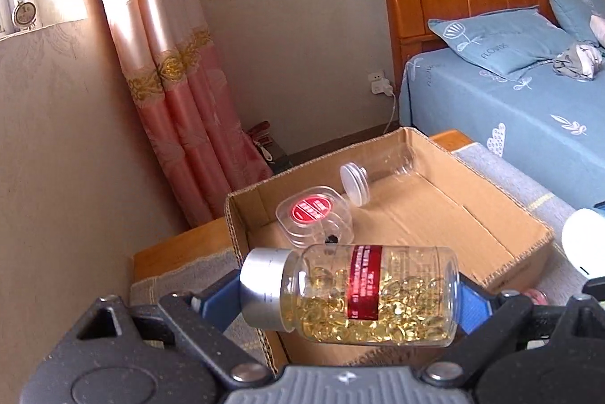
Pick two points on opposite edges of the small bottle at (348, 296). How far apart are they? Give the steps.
Physical span ≈ 4.0 cm
Edges: (348, 344), (350, 245)
Apparent span = √((350 - 348)² + (344 - 245)²) = 99 px
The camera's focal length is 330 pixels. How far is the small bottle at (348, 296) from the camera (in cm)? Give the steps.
Depth = focal length · physical span / apparent span = 330 · 4.0 / 99 = 13.3 cm
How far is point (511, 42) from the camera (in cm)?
108.1
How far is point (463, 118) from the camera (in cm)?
103.1
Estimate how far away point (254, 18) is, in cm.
112.0
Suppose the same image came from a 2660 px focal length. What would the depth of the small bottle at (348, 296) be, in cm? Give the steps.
Depth = focal length · physical span / apparent span = 2660 · 4.0 / 99 = 107.5 cm
